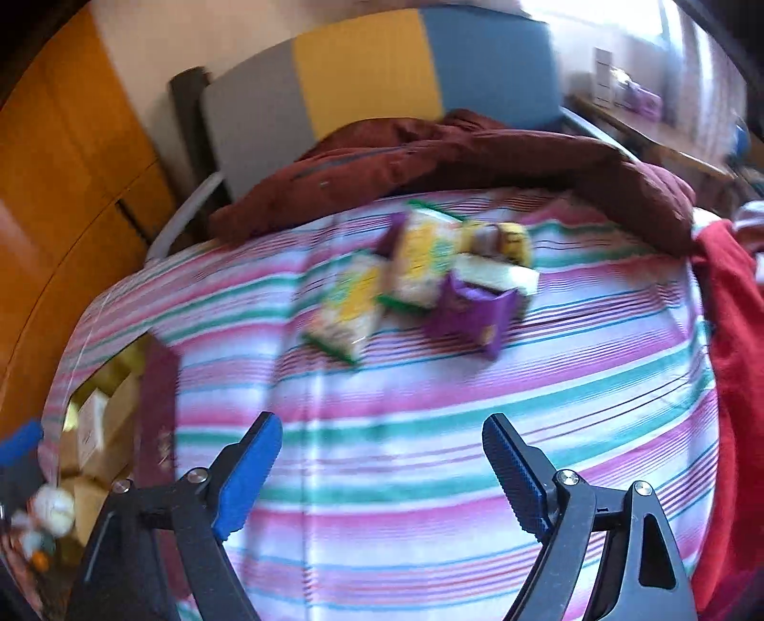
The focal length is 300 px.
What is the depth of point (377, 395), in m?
0.212
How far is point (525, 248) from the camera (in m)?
0.223
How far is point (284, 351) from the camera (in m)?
0.260
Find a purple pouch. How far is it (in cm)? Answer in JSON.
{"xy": [476, 313], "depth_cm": 20.0}
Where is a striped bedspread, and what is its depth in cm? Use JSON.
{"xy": [383, 514], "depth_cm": 16.2}
